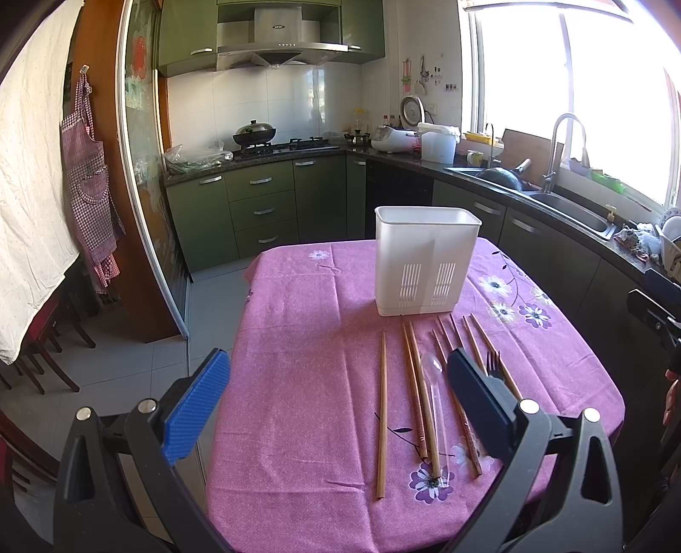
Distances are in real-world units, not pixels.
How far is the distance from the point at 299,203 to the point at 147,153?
1122mm

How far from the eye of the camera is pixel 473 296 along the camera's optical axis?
17.17 inches

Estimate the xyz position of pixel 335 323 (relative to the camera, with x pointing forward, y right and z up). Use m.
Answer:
(0.393, -0.003, -0.067)

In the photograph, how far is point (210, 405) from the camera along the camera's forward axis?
8.9 cm

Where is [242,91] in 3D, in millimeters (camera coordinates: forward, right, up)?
(1625, -772, 1528)

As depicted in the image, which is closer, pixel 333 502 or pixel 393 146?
pixel 333 502

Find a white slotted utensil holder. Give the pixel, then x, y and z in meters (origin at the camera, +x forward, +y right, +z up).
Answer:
[425, 267], at (0.349, 0.122, 0.016)

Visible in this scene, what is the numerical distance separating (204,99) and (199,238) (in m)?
1.161

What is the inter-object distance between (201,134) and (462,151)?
1.937m

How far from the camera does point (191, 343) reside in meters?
1.273

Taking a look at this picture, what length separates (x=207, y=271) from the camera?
1822mm

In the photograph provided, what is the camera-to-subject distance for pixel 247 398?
0.926 ft

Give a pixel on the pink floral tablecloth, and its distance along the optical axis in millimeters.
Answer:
(307, 383), 305 millimeters

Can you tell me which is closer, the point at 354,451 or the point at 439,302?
the point at 354,451

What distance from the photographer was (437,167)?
1.131 meters

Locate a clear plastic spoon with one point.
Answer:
[433, 395]

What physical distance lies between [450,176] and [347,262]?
0.757 meters

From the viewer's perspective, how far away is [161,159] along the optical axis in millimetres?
1362

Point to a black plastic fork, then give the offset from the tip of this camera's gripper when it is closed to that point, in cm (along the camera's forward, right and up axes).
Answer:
[493, 365], offset (17.2, 21.7, -8.5)

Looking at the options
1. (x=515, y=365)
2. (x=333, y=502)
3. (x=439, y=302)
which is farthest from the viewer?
(x=439, y=302)

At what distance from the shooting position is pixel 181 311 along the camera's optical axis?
133.5 centimetres
